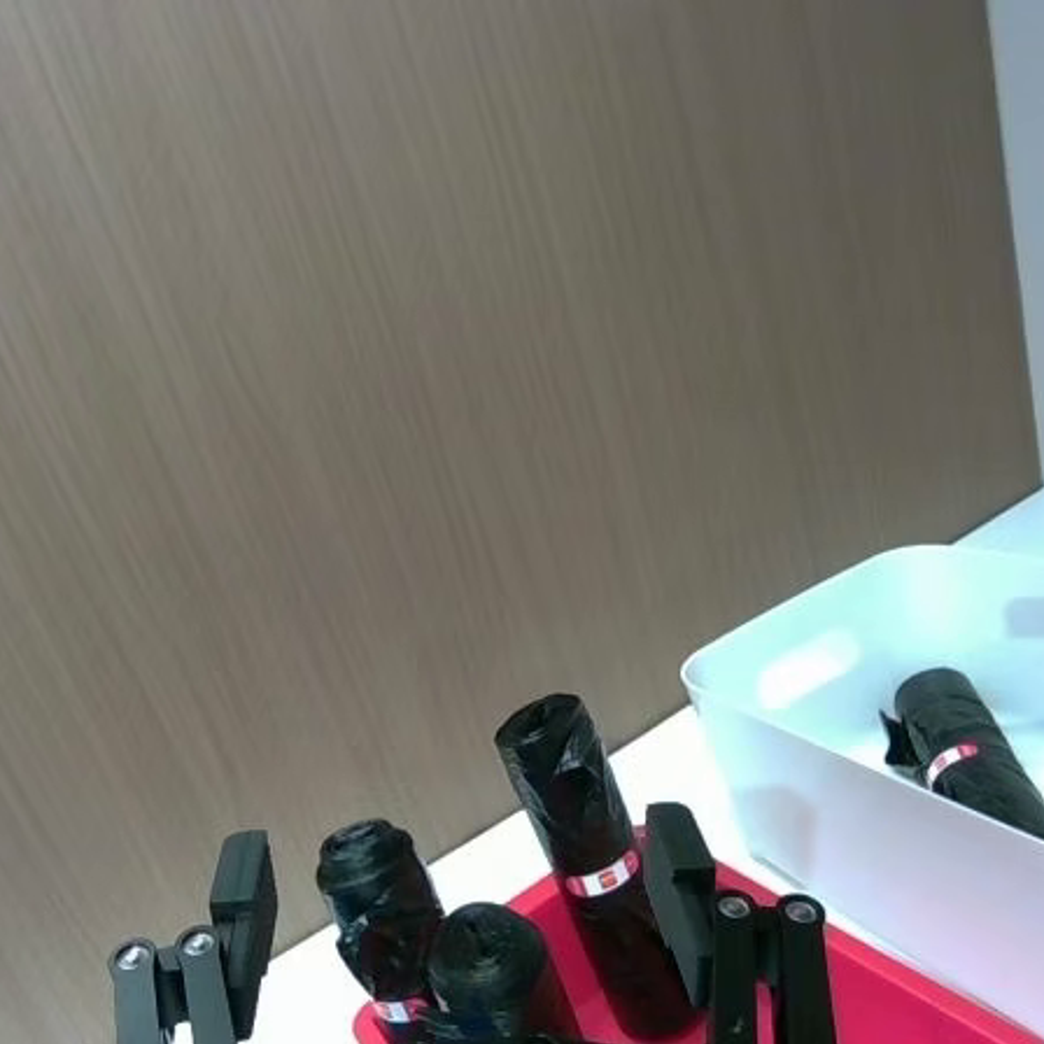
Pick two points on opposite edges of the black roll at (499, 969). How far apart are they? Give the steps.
Actual size ~ 3.8 cm
Endpoints: (429, 971), (553, 968)
Size in the image = sqrt((553 - 429)**2 + (971 - 968)**2) = 124 px
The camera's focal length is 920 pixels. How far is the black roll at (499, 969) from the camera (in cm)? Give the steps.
Distance from the camera = focal length * actual size / size in the image = 920 * 3.8 / 124 = 28.2 cm
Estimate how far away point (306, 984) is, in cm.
54.1
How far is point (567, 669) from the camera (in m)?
0.639
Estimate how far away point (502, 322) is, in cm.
58.2
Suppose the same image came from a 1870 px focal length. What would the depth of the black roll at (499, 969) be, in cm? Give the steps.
Distance from the camera = focal length * actual size / size in the image = 1870 * 3.8 / 124 = 57.3 cm
